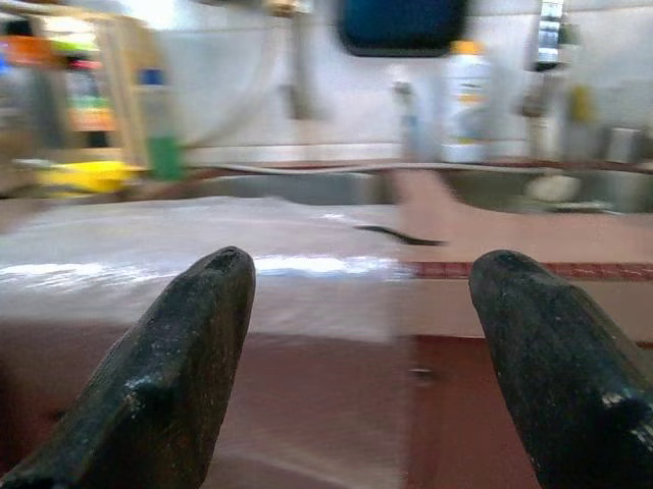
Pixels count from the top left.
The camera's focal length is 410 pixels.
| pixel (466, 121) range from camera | 31.2 in. |
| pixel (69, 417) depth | 2.1 in. |
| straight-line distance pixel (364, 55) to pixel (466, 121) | 9.6 in. |
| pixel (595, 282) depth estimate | 14.6 in. |
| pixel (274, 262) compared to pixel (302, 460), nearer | Pixel (274, 262). |
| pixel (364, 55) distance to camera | 32.7 in. |
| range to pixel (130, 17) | 29.0 in. |
